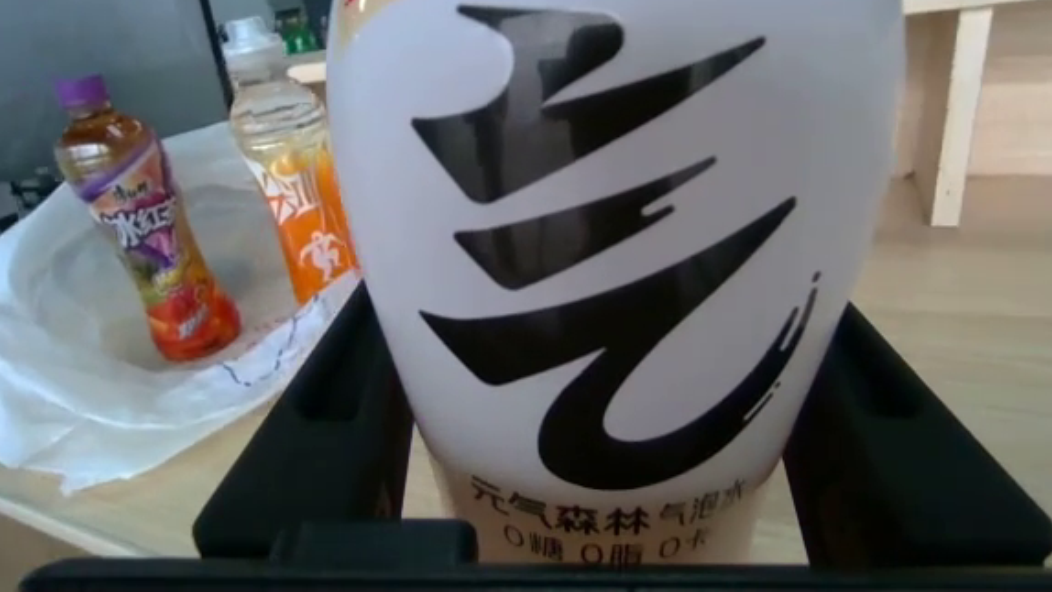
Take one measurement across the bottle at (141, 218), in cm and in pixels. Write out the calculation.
True size ≈ 22.2 cm
Edges: (73, 81), (209, 354)
Apparent size = √((209 − 73)² + (354 − 81)²) = 305 px
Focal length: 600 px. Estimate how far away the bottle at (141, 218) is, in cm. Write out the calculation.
Distance = focal length × true size / apparent size = 600 × 22.2 / 305 = 43.7 cm
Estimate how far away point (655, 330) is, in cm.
6.7
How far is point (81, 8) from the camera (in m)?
0.701
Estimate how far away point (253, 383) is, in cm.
40.6
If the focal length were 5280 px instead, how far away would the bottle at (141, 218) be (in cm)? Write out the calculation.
Distance = focal length × true size / apparent size = 5280 × 22.2 / 305 = 384.3 cm
